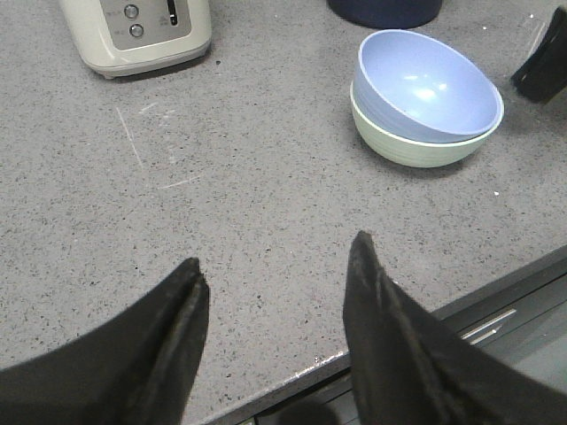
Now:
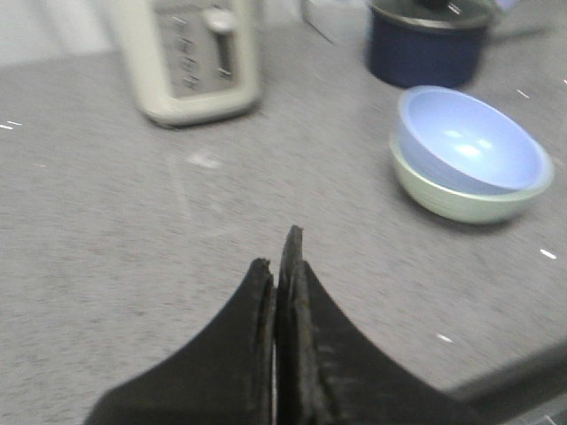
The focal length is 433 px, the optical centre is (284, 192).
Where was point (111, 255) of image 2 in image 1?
[60, 222]
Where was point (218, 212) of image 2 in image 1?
[170, 170]
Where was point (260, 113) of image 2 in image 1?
[214, 59]
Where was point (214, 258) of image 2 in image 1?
[168, 220]
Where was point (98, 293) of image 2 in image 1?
[49, 262]
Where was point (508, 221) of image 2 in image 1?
[461, 163]
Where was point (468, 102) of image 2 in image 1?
[425, 42]
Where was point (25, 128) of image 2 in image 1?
out of view
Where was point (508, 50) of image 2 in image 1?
out of view
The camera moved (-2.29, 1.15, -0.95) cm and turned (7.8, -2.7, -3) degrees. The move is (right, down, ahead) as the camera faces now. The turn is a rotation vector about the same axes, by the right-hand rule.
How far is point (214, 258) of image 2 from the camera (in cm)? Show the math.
In image 1: (168, 220)
Lens distortion: small
Corrected for the turn = (168, 220) rotated by (-7.8, 2.7, 3) degrees = (185, 274)
Parallax in x = 185 − 214 = -29 px
Pixels from centre = 185 − 284 = -99 px
Depth = (focal length × move right − pixels from centre × move ahead) / parallax = (433 × (-2.29) − (-99) × (-0.95)) / (-29) = (-991.57 − 94.05) / (-29) = -1085.62 / (-29) = 37.4 cm
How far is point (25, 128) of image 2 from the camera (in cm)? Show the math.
In image 1: out of view, so can't triangulate
Estimated depth ≈ 53.9 cm
